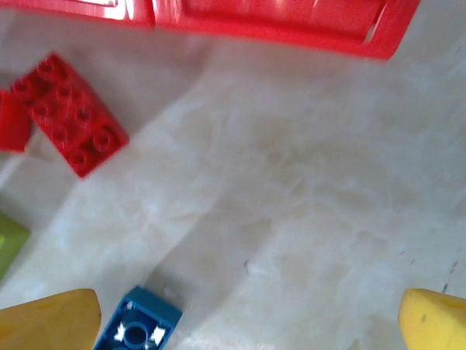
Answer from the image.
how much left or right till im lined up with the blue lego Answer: left: 58 millimetres
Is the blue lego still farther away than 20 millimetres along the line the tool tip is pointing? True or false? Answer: true
